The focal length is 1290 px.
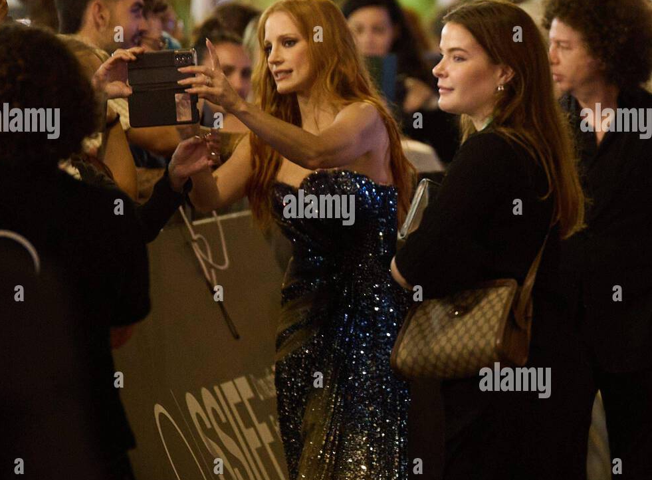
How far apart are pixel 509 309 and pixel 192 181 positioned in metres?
1.26

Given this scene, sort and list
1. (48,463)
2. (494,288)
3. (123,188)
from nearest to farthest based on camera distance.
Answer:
(48,463) → (494,288) → (123,188)

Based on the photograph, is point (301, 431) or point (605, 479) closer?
point (301, 431)

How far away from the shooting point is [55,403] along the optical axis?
6.54 ft

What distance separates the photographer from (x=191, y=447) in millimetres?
4928

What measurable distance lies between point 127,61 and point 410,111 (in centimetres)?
330

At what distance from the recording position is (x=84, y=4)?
5037 millimetres

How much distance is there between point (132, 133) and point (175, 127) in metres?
0.27

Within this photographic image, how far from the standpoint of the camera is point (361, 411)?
4.56 meters

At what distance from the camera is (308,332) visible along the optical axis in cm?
463

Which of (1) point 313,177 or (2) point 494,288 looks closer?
(2) point 494,288

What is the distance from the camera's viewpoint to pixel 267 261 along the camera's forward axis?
5.82 m

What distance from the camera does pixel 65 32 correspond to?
515 centimetres

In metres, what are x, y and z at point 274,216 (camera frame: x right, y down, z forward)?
(-0.18, -0.08, 4.64)

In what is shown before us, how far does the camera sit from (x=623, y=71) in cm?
477

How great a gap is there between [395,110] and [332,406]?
2158 millimetres

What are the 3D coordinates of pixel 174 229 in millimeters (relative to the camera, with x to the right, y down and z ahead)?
(-601, -41, 5134)

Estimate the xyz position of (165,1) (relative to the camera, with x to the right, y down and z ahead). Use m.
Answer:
(-0.80, -1.19, 6.44)

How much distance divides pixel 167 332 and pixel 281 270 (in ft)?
3.48

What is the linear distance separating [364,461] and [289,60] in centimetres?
144

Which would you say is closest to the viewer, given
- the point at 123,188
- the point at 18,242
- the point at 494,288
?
the point at 18,242

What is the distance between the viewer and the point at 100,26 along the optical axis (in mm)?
5061

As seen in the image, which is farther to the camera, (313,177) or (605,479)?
(605,479)
